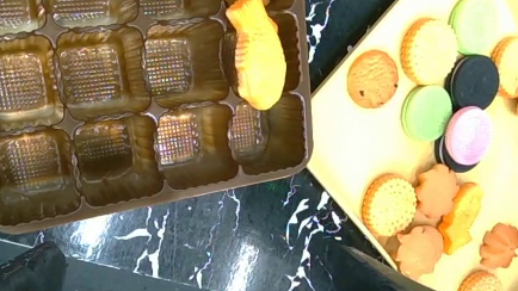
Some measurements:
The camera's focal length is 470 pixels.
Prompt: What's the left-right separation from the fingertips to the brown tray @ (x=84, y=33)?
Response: About 6.5cm to the left.

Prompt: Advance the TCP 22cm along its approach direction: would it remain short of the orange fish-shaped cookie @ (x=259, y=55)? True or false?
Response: False.

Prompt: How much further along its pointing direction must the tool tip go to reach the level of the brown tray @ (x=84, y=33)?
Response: 14.6cm forward.

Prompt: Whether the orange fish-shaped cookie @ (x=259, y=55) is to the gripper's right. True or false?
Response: True.

